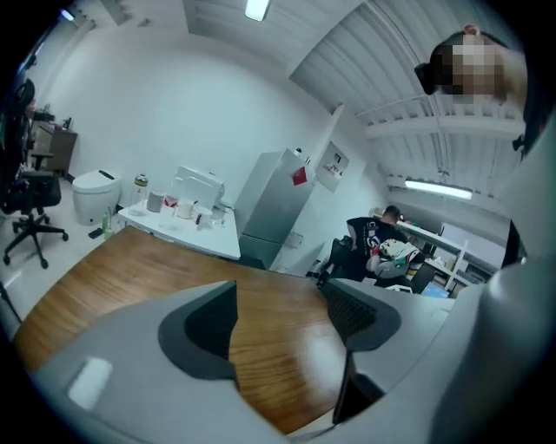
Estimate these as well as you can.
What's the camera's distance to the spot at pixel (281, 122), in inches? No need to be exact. 59
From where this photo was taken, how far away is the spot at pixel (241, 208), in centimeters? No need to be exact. 134
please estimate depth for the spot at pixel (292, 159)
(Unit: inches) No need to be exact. 44
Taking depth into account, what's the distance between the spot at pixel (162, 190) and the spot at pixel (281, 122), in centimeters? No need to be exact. 171
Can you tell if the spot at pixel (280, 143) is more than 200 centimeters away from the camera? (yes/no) no
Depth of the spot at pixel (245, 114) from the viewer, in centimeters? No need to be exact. 132
